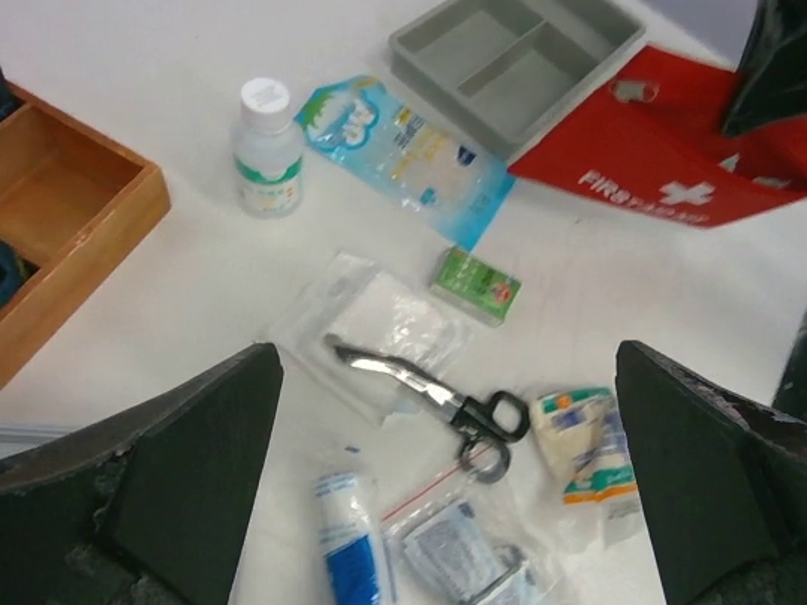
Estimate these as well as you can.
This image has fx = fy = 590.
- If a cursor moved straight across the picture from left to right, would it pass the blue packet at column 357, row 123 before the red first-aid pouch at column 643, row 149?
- Yes.
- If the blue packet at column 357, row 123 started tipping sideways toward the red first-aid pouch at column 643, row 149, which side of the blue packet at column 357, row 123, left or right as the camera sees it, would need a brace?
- Right.
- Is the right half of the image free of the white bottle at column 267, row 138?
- Yes.
